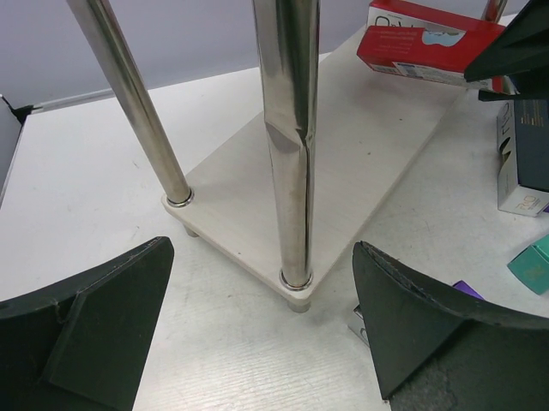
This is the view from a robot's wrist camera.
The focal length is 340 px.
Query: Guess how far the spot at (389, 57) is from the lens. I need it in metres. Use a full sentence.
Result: The depth of the spot at (389, 57) is 0.420m.
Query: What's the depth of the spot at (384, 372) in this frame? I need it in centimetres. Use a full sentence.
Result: The spot at (384, 372) appears at a camera distance of 11.1cm.
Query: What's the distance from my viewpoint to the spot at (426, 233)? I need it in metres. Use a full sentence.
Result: In camera coordinates, the spot at (426, 233) has a depth of 0.394m.
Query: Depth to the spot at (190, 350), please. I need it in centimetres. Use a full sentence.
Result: The spot at (190, 350) lies at roughly 33.7cm from the camera.
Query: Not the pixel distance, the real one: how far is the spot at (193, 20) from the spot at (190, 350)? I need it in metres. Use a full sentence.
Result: The actual distance between the spot at (193, 20) and the spot at (190, 350) is close to 0.530m.
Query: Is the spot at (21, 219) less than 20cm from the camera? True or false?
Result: false
